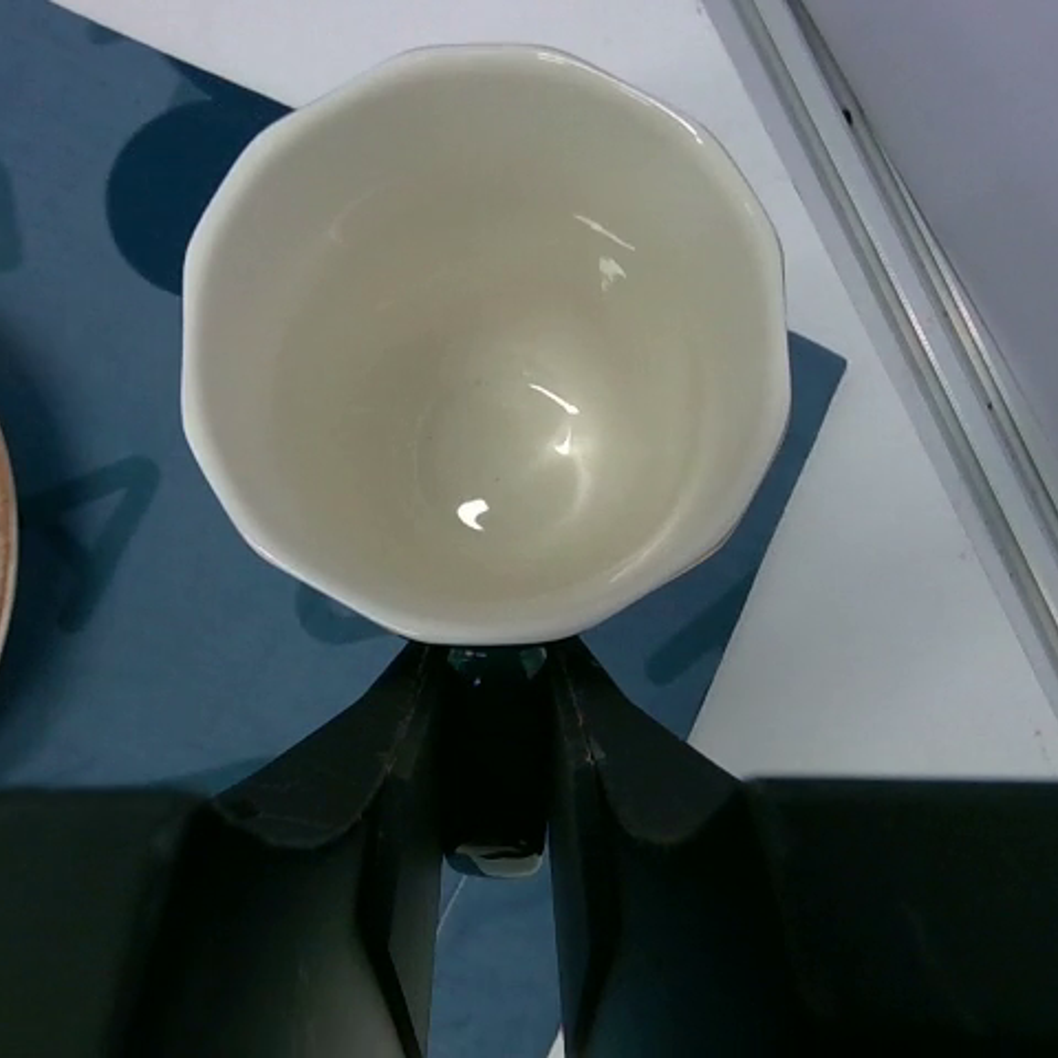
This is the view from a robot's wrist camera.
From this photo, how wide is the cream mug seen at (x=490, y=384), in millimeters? approximately 80 millimeters
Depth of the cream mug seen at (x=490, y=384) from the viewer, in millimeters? approximately 146 millimeters
